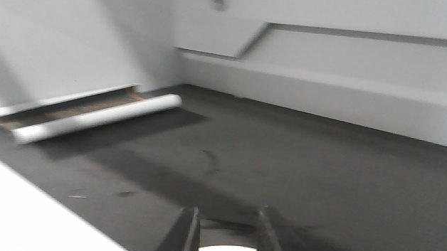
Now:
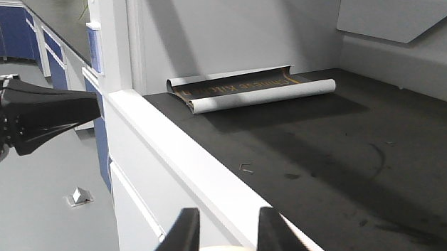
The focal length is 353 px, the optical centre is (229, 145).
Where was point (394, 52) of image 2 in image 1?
[228, 66]
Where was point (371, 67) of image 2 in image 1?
[213, 80]
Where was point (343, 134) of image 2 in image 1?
[182, 145]
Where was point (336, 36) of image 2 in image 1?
[177, 54]
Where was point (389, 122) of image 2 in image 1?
[225, 129]
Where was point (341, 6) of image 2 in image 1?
[177, 25]
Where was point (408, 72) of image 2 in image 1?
[242, 83]
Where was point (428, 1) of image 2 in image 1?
[246, 19]
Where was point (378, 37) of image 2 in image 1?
[213, 53]
